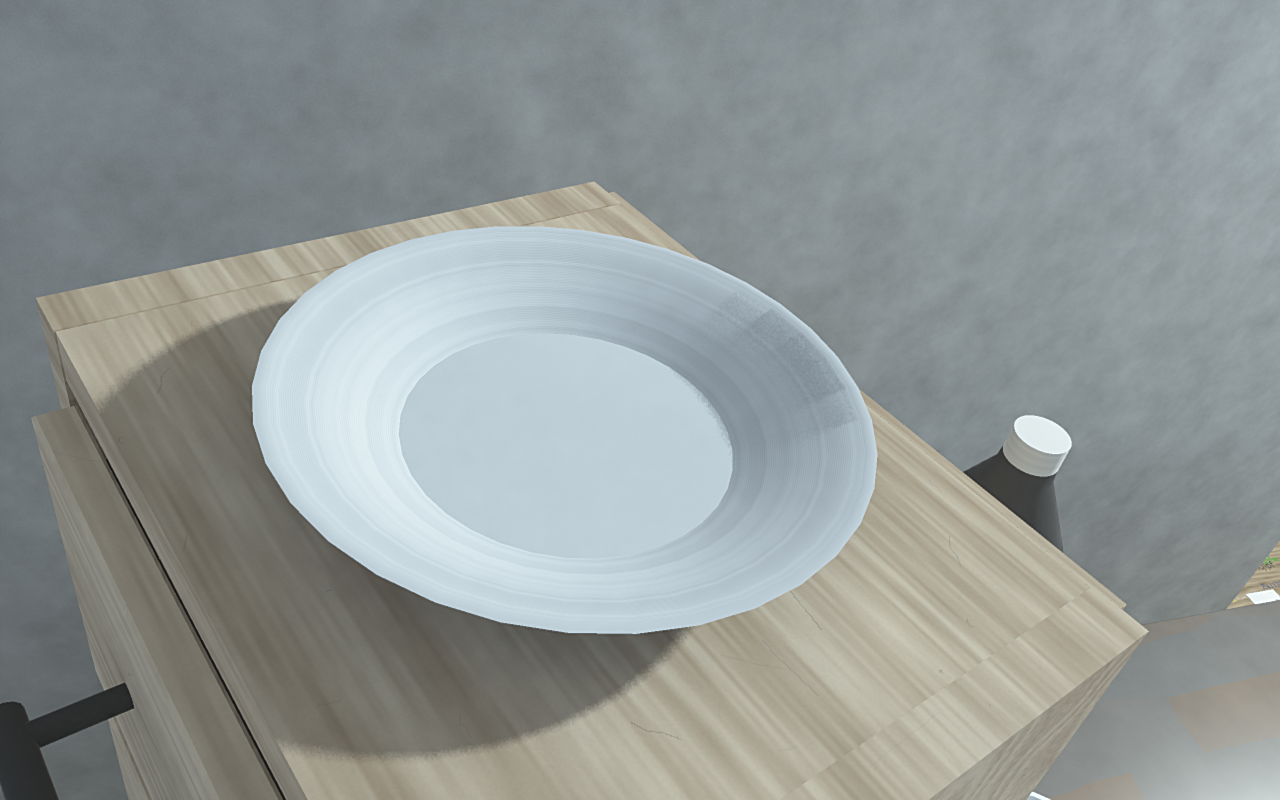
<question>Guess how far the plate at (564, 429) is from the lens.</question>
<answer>roughly 11.7 inches</answer>
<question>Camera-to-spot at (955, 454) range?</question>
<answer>roughly 44.3 inches</answer>
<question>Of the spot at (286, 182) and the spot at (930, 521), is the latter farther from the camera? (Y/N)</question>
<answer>N</answer>
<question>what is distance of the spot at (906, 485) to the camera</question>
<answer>roughly 12.1 inches</answer>
